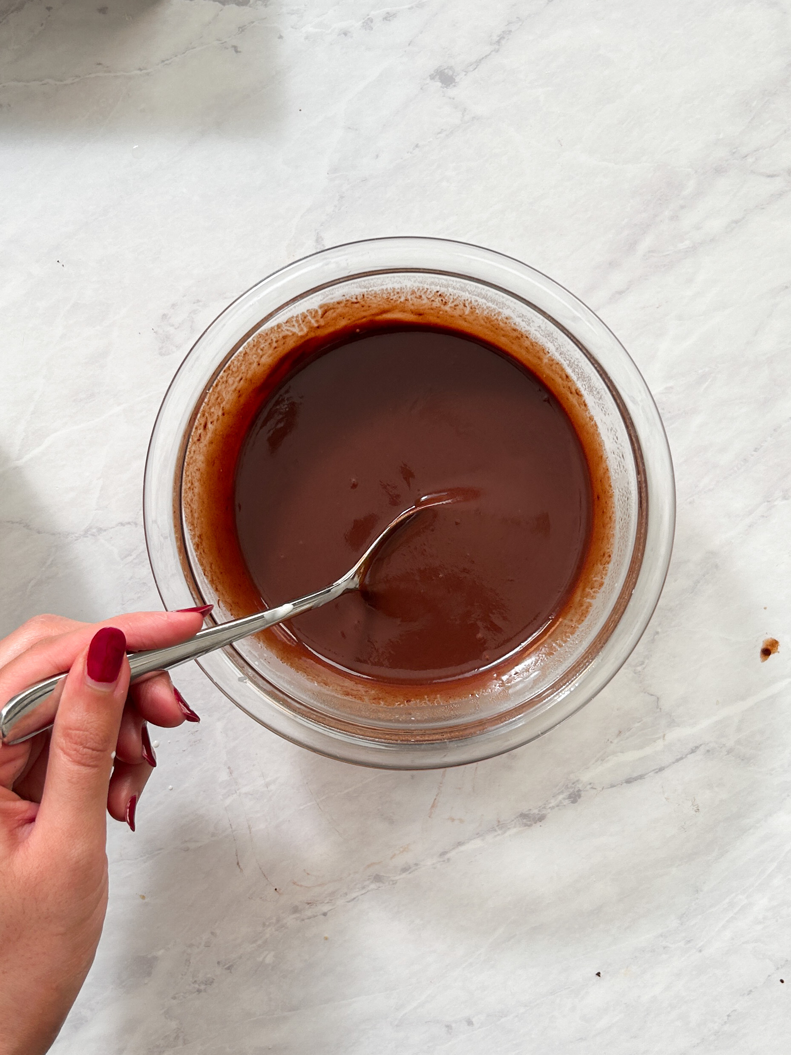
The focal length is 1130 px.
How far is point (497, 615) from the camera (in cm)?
40.6
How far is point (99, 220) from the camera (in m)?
0.42
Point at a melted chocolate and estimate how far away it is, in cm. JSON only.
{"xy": [397, 460], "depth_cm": 40.2}
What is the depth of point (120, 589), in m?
0.42
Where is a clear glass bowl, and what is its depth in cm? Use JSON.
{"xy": [540, 668], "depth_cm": 40.5}
